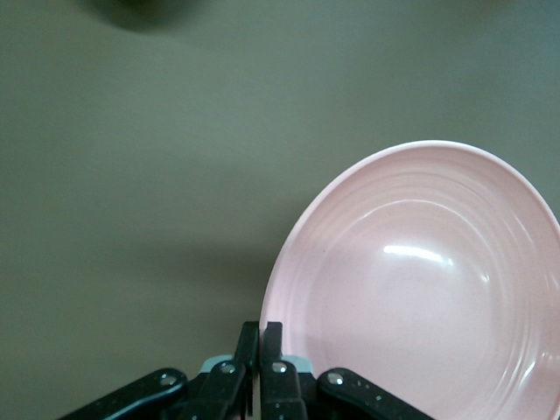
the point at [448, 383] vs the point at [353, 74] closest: The point at [448, 383]
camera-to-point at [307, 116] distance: 31.6 cm
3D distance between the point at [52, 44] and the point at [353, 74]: 26.7 cm
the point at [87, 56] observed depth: 29.3 cm
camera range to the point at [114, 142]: 30.0 cm
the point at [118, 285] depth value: 30.9 cm
